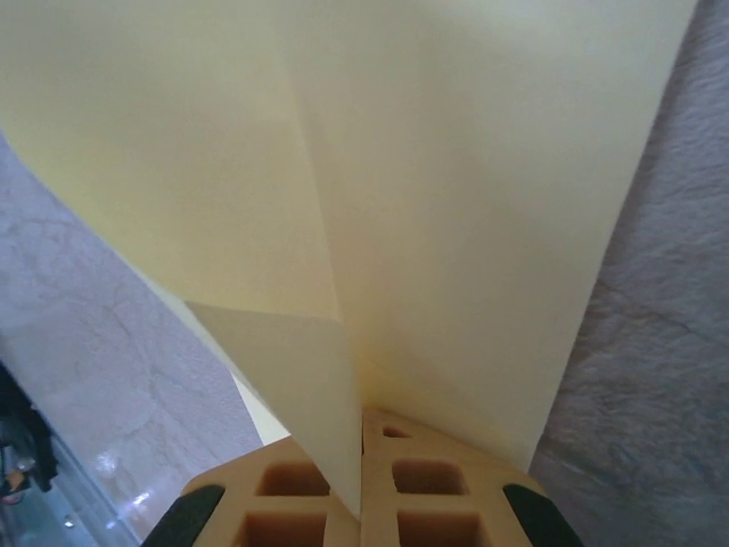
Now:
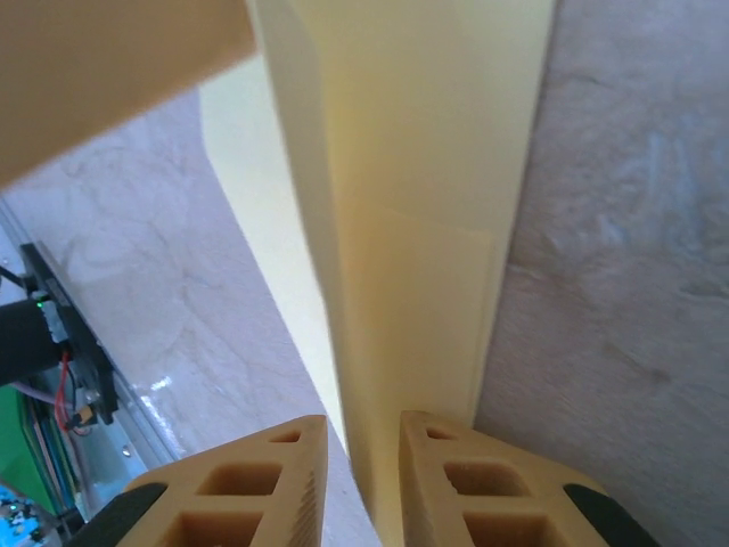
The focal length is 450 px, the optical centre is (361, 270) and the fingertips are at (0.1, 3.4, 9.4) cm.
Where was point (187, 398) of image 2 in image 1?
[150, 483]
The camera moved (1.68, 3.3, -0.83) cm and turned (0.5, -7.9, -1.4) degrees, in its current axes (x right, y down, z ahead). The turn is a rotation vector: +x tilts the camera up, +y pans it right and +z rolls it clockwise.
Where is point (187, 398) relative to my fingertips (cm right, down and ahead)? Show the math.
Match in image 1: (150, 483)
Lens distortion: small
Without the rotation = (150, 483) rotated by (-0.5, 7.9, 1.4) degrees = (216, 472)
Disparity in y = 472 - 398 = 74 px
Pixels from centre = 472 - 270 = 202 px
Depth = (focal length · move down - pixels from centre · move ahead) / disparity = (450 · 3.3 - 202 · (-0.83)) / 74 = (1485 - (-167.66)) / 74 = 1652.66 / 74 = 22.3 cm
Right of the camera = (x - centre x) · depth / focal length = (187 - 361) · 22.3 / 450 = -8.6 cm
Down from the camera = (y - centre y) · depth / focal length = (398 - 270) · 22.3 / 450 = 6.3 cm
Offset = (right, down, depth) - fingertips = (-8.6, 6.3, 22.3) - (0.1, 3.4, 9.4) = (-8.7, 2.9, 12.9) cm
Between the fingers? no
